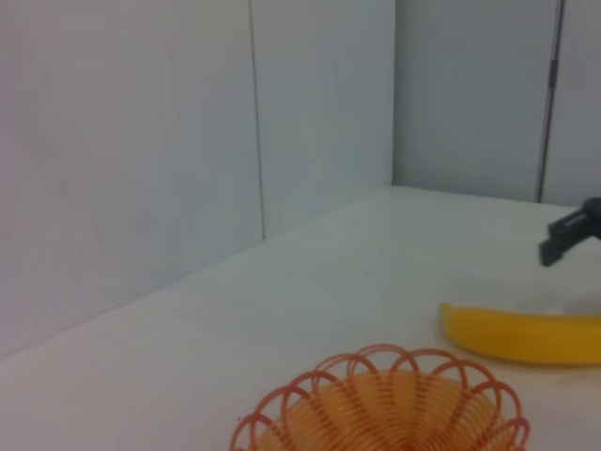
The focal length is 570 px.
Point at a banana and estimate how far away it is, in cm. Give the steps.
Pixel: (529, 338)
Edge pixels: (518, 361), (521, 314)
Size in the image = sqrt((521 - 518)^2 + (361 - 314)^2) = 47 px
Real size: about 3.9 cm
Depth = focal length * real size / size in the image = 570 * 3.9 / 47 = 47.3 cm
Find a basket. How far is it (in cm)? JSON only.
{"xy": [399, 408], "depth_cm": 38.2}
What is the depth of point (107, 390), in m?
0.47
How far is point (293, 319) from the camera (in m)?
0.57
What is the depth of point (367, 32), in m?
0.94
